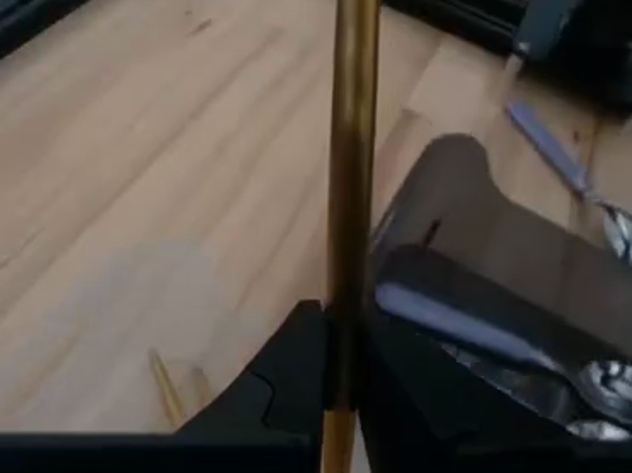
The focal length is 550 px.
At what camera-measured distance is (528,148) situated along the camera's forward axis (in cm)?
40.9

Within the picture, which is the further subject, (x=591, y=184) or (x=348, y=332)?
(x=591, y=184)

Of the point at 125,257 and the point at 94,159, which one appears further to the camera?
the point at 94,159

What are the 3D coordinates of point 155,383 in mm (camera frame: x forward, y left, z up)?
(251, 74, -68)

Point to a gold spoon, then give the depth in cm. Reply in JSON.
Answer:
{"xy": [348, 130], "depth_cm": 9.7}

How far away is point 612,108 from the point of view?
454 mm

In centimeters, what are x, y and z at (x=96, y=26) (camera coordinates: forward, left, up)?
(38.6, 15.7, 15.0)

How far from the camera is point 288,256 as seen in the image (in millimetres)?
308

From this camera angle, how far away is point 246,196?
32.6 cm

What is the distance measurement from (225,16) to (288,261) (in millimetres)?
225

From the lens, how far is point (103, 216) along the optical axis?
297 millimetres

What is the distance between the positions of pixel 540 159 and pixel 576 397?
0.18 metres

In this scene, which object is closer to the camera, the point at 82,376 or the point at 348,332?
the point at 348,332

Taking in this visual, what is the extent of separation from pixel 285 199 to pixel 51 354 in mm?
153

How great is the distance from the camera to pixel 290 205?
0.33 meters

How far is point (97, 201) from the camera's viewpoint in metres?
0.30

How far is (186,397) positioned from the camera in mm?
248

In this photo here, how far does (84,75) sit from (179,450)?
0.37 meters
